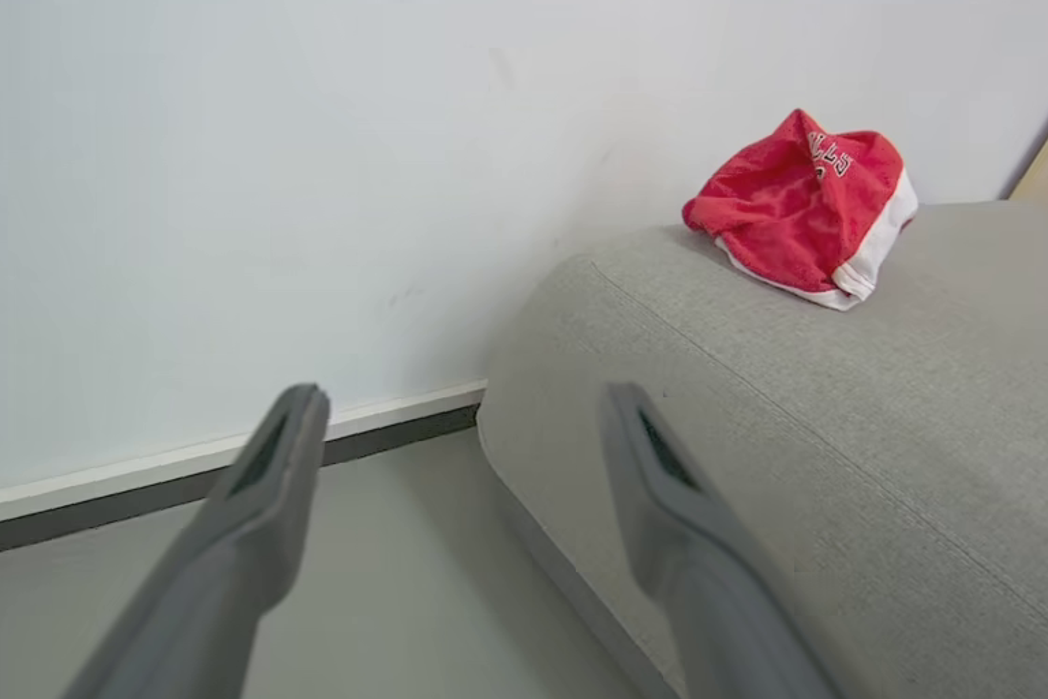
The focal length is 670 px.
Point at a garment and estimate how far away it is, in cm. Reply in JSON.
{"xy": [805, 206], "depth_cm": 50.4}
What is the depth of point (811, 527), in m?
0.392
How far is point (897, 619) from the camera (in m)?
0.356
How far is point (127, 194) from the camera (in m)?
0.466
